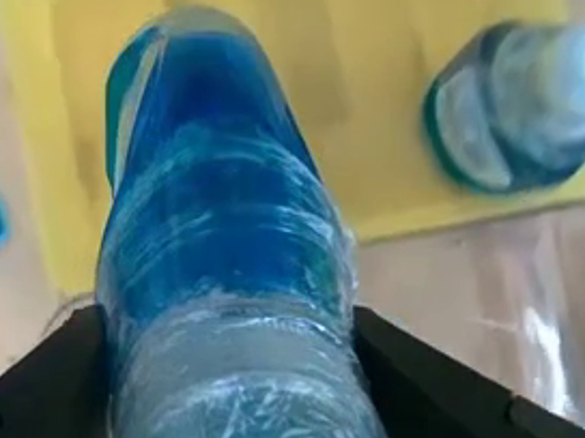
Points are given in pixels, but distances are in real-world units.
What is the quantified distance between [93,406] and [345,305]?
0.124ft

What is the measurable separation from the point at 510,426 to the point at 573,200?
0.342 meters

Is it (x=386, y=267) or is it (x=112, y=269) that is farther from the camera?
(x=386, y=267)

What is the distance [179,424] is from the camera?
76mm

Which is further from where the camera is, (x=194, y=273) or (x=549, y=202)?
(x=549, y=202)

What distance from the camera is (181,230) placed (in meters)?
0.100

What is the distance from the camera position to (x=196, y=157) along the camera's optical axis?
0.113m

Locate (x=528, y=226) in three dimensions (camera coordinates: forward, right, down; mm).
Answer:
(390, 120, 4)

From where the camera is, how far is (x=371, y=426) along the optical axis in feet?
0.265

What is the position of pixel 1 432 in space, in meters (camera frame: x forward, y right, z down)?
(0.062, -0.027, 0.020)

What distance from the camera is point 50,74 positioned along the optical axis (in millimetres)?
386

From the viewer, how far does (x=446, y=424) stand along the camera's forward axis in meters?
0.074

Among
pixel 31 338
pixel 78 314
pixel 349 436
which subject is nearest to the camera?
pixel 349 436

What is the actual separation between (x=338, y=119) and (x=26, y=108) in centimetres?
17.2

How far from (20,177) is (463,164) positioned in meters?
0.240

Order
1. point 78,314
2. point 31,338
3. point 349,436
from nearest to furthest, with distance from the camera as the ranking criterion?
1. point 349,436
2. point 78,314
3. point 31,338

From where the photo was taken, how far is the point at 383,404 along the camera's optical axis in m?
0.087

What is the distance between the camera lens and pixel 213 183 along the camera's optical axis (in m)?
0.107

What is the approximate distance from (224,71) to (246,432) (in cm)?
8.2

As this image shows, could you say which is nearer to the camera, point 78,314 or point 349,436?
point 349,436

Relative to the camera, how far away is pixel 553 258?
1.278 feet

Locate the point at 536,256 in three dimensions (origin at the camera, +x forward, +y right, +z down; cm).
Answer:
(38.9, 12.4, 2.0)

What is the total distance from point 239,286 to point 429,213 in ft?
1.008
